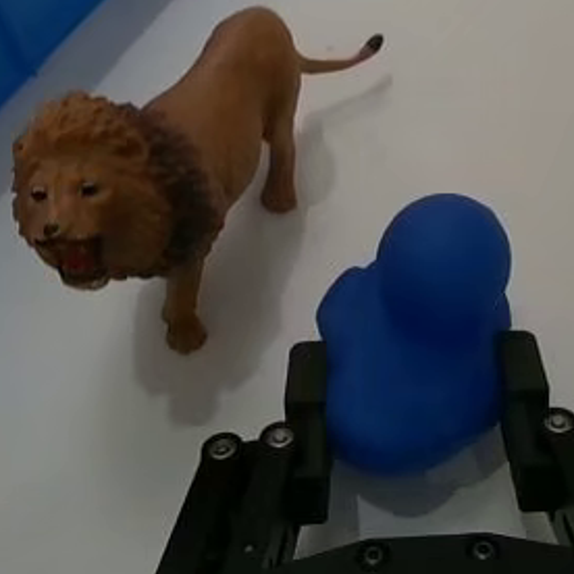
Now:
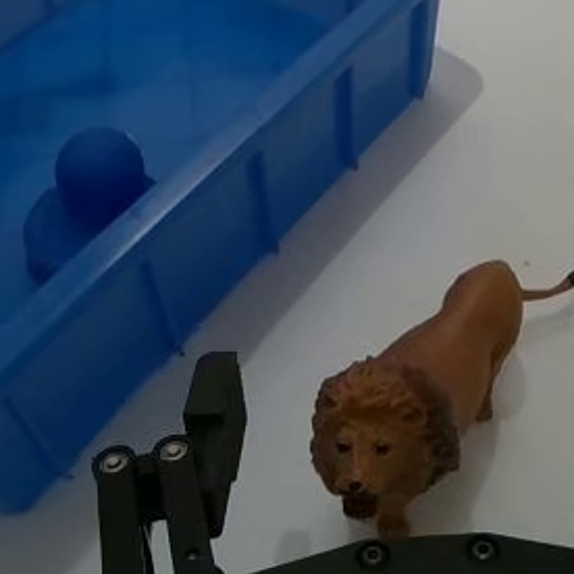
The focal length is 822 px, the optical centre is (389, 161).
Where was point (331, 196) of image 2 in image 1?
[101, 13]
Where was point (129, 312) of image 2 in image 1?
out of view
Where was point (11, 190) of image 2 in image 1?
out of view
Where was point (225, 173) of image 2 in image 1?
out of view
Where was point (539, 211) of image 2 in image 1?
out of view
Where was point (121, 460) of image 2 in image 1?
on the gripper
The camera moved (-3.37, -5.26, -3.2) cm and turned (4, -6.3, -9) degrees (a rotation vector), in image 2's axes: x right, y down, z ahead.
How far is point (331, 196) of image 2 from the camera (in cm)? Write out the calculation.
In image 1: (101, 13)
Lens distortion: small
With the camera's turn undone = (101, 13) rotated by (-4, 6.3, 9) degrees = (222, 41)
Parallax in y = 41 - 196 = -155 px
Pixels from centre = 41 - 161 = -120 px
Depth = (focal length · move down - pixels from centre · move ahead) / parallax = (822 · (-5.26) - (-120) · (-3.2)) / (-155) = (-4323.72 - 384) / (-155) = -4707.72 / (-155) = 30.4 cm
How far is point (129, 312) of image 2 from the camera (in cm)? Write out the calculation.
In image 1: out of view, so can't triangulate
Depth by eye ≈ 22.1 cm
